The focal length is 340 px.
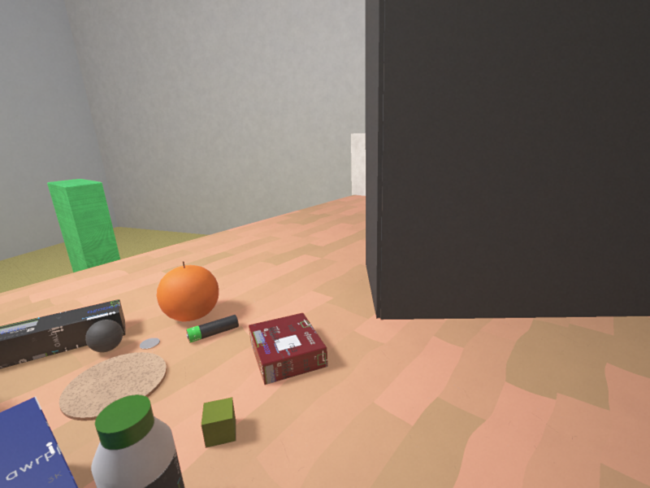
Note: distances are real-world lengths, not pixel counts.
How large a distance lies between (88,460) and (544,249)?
53.3 cm

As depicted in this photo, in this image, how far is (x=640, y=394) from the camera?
331 millimetres

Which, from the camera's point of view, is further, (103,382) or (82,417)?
(103,382)

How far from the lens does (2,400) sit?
0.358 m

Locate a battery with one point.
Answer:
(212,328)

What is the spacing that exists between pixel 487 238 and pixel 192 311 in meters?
0.402

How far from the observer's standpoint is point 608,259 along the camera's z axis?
43.8cm

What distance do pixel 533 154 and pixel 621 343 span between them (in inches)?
9.80

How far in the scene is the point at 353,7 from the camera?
229.6 centimetres

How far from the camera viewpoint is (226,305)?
538 mm

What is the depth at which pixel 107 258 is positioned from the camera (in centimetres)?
140.2

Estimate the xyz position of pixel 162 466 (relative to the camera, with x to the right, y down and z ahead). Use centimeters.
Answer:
(-10.1, 13.8, 21.1)

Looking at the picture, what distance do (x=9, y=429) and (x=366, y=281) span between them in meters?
0.471

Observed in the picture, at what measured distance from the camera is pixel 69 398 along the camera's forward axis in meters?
0.350

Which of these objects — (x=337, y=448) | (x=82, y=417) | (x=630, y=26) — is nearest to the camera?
(x=337, y=448)

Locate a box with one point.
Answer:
(287,347)

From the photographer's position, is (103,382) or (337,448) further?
(103,382)

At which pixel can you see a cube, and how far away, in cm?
[218,422], 28.9 cm

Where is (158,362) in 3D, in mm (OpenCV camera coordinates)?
(-197, 139, 402)

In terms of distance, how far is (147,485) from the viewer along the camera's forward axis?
205 mm

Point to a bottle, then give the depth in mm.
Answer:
(135,447), 203 mm
